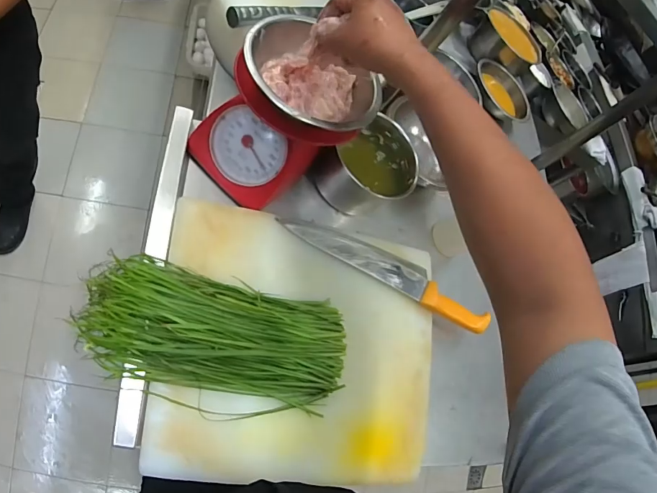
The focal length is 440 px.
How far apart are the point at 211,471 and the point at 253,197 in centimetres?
34.9

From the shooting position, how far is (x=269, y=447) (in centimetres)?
48.5

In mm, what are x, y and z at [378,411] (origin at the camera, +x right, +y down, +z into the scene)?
(76, 213, 561)

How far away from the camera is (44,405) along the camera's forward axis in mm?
1036

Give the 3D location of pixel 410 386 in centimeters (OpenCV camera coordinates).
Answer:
(12.4, 18.9, 59.6)

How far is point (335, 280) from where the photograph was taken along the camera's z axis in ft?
1.939

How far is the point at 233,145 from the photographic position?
0.559 metres

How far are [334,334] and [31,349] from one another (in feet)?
3.420

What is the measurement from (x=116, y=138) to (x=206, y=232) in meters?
1.107

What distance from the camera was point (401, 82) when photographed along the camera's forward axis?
36.9 cm

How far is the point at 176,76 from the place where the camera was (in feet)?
5.071

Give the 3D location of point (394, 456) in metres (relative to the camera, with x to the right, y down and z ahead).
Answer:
(0.106, 0.276, 0.556)

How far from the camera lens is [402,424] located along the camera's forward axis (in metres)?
0.575

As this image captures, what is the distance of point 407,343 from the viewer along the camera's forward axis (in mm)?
611

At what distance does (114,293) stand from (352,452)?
356mm

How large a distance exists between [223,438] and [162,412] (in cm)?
7.7

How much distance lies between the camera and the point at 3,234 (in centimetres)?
106.4

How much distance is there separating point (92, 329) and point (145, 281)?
3.31 inches
